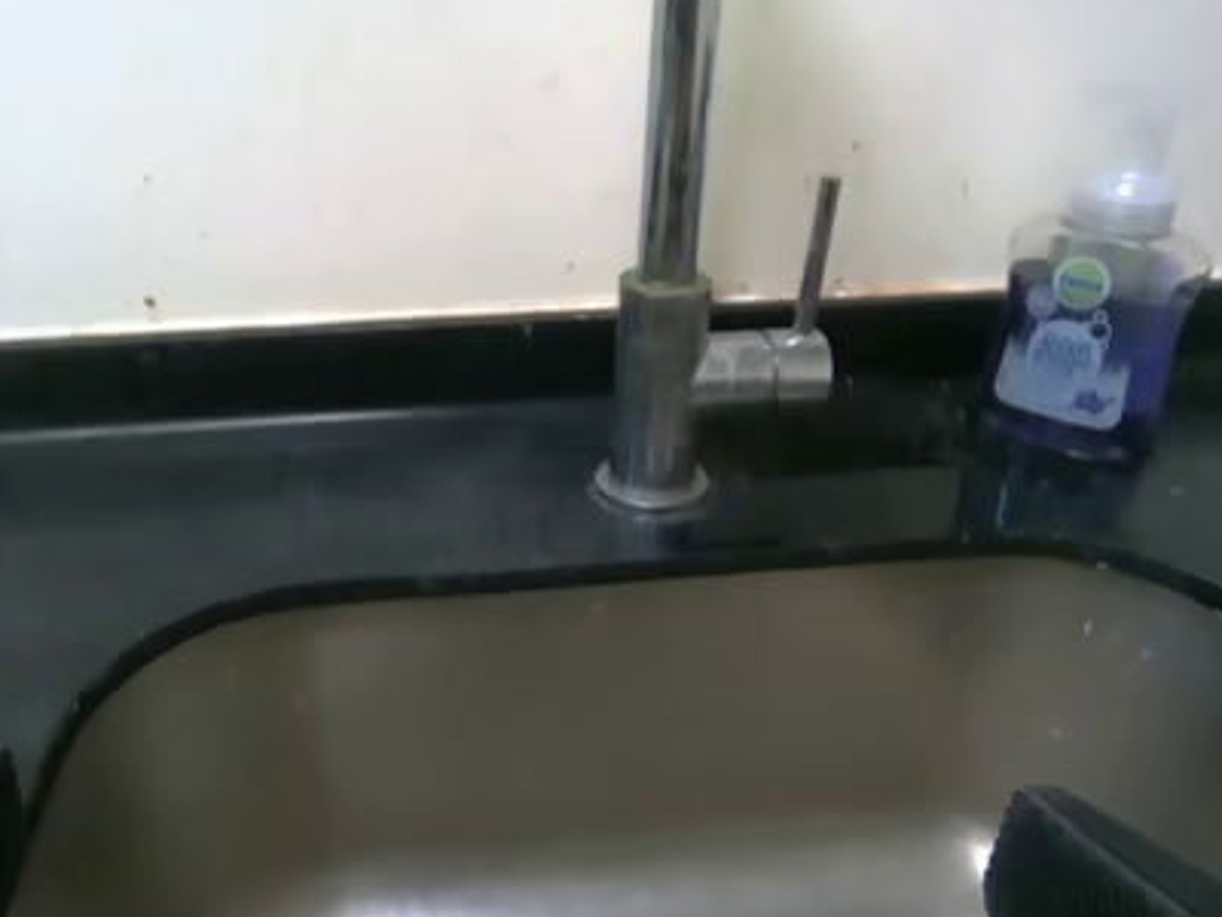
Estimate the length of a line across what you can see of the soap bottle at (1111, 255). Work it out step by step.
Real size ≈ 15.8 cm
Opposite edges: (1046, 447), (1160, 111)
Size in pixels = √((1160 − 1046)² + (447 − 111)²) = 355 px
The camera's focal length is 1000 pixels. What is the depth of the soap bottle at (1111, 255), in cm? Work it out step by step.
Distance = focal length × real size / size in pixels = 1000 × 15.8 / 355 = 44.5 cm
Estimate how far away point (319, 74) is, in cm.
44.1
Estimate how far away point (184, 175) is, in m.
0.454
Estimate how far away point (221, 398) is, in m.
0.497
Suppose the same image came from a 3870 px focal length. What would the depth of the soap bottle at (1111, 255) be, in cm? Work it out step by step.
Distance = focal length × real size / size in pixels = 3870 × 15.8 / 355 = 172.2 cm
